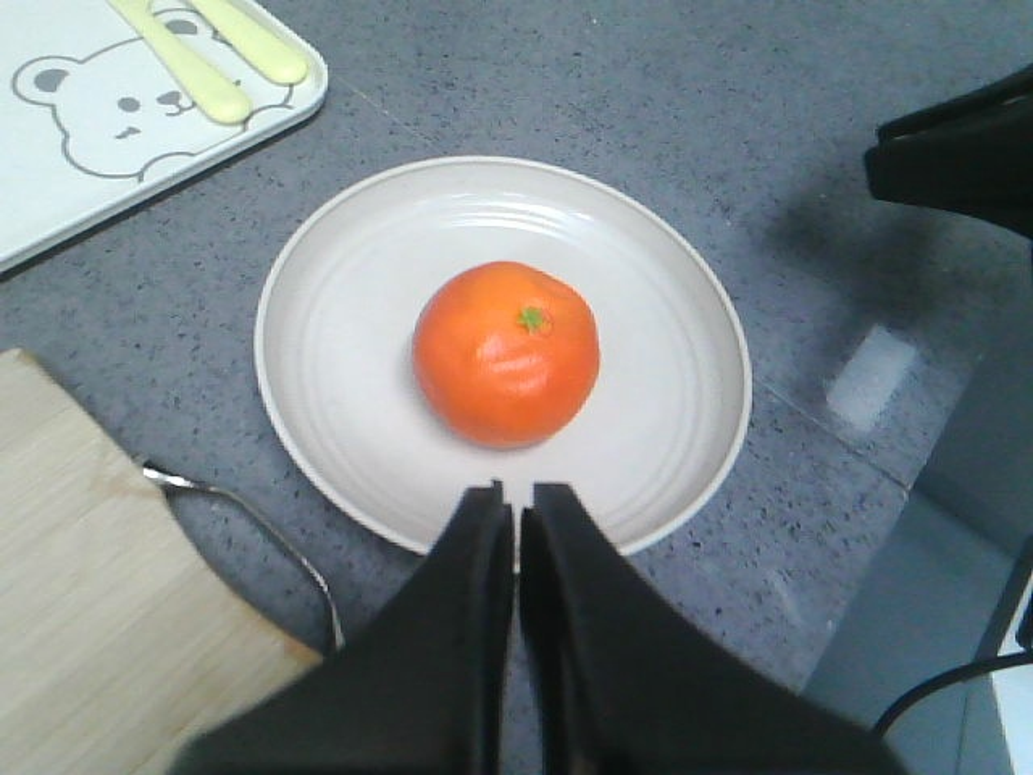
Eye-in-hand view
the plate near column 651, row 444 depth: 32.8 centimeters
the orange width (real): 6.9 centimeters
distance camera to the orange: 27.9 centimeters
